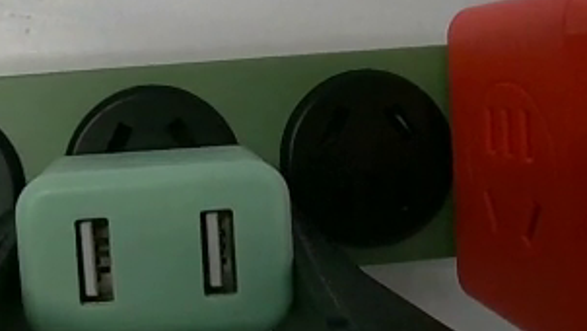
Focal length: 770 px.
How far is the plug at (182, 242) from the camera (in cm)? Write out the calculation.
Actual span: about 4.1 cm
Edge pixels: (18, 255), (291, 235)
Span in pixels = sqrt((291 - 18)^2 + (255 - 235)^2) = 274 px
Depth = focal length * actual span / span in pixels = 770 * 4.1 / 274 = 11.5 cm
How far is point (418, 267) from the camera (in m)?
0.180
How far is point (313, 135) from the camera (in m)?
0.154
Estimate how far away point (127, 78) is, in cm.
15.6
